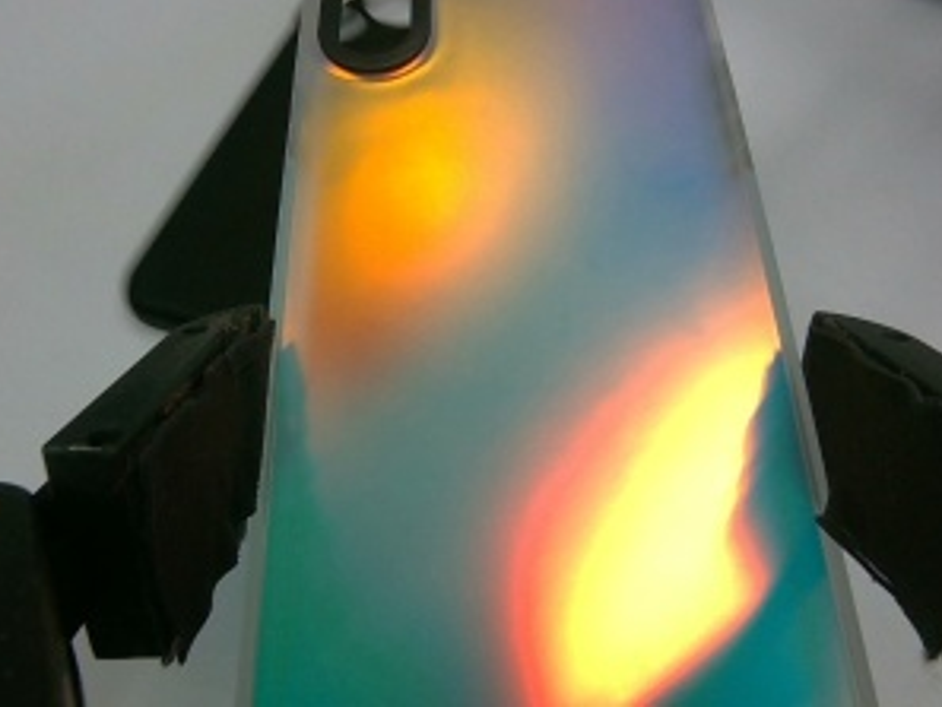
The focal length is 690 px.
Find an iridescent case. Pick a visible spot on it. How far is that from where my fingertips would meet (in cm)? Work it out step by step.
Where the fingertips would meet: at (528, 373), depth ≈ 11.4 cm
Iridescent case: at (540, 543), depth ≈ 7.9 cm
Forward = object depth - fingertip depth = 7.9 - 11.4 = -3.5 cm
Right of the fingertips ≈ -0.1 cm
Down from the fingertips ≈ 1.7 cm
Total distance = √(forward² + right² + down²) = √((-3.5)² + (-0.1)² + 1.7²) = 3.9 cm
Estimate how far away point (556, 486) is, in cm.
8.1
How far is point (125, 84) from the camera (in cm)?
23.5
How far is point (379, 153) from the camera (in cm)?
9.8
